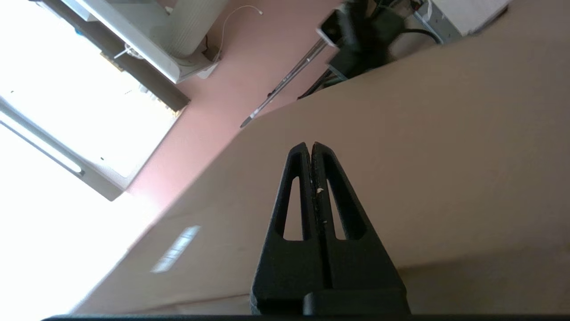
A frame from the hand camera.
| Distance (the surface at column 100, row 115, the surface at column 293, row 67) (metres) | 1.22 |
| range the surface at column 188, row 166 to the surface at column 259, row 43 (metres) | 0.86 |
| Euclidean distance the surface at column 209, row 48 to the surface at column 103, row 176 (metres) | 1.19 |
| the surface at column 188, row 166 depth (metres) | 1.79 |
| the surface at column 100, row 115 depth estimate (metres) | 1.73 |
